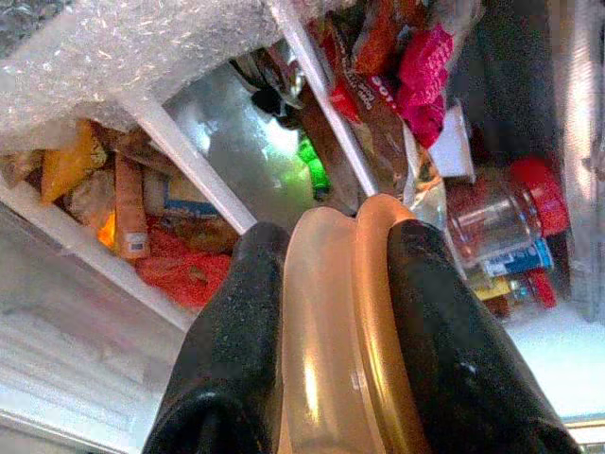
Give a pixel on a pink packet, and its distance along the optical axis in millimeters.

(425, 79), 299 millimeters

